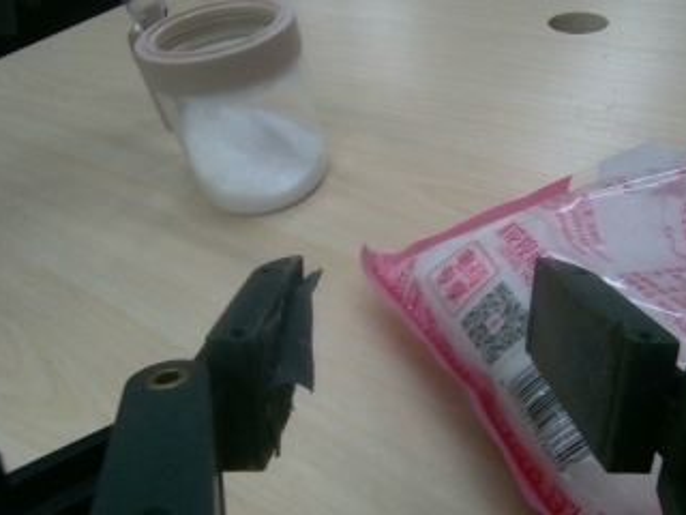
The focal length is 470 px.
ok so pixel (446, 440) and pixel (256, 468), which one is further away from the camera in this shot
Use a full sentence.
=> Measured from the camera, the farther of pixel (446, 440) and pixel (256, 468) is pixel (446, 440).
Which is closest to the camera between pixel (502, 22) and pixel (335, 142)? Use a full sentence.
=> Between pixel (502, 22) and pixel (335, 142), the one closer to the camera is pixel (335, 142).
I'm wondering how far pixel (446, 440) is from pixel (335, 142). A rough figure will do. Use a full sentence.
=> Pixel (335, 142) and pixel (446, 440) are 0.21 m apart.
Calculate the distance from pixel (502, 22) to pixel (434, 447). A rough figure will do. Use a full sentence.
=> Pixel (502, 22) and pixel (434, 447) are 0.39 m apart.
What depth would a depth sensor at the camera report for pixel (502, 408)? A rough figure will do. Use a full sentence.
=> In camera coordinates, pixel (502, 408) has a depth of 0.14 m.
